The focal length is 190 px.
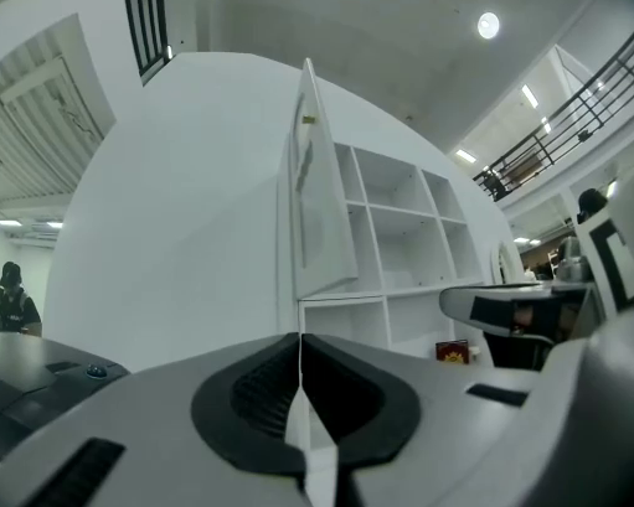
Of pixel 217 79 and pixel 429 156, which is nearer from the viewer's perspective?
pixel 217 79

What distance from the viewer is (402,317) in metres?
0.883

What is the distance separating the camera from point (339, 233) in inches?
9.02

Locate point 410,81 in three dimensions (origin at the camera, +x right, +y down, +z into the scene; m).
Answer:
(2.499, -4.328, 3.474)

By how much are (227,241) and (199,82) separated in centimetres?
143.8

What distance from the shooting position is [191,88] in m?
0.922

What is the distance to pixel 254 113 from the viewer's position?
39.70 inches

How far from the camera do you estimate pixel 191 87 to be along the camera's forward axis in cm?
92.7

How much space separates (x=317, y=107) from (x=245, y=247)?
0.583m

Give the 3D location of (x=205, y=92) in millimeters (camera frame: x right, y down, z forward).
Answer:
(-796, -1182, 947)

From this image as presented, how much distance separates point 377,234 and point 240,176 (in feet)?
2.493

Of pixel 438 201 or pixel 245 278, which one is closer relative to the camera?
pixel 245 278

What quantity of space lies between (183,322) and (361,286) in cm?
67.1

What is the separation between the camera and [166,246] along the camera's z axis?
2.025 feet

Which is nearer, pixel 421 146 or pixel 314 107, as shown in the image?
pixel 314 107

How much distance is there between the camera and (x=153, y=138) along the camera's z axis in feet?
2.354

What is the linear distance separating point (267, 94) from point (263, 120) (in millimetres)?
384

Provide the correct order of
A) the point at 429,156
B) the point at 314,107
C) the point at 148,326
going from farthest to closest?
the point at 429,156, the point at 148,326, the point at 314,107

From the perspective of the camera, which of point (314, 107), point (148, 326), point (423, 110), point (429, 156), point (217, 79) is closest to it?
point (314, 107)

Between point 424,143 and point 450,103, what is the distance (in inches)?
177.82

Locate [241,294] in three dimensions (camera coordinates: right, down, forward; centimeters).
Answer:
(-28.6, 15.9, 67.3)

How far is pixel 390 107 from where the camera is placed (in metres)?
4.216

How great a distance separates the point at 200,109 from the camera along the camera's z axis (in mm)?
881
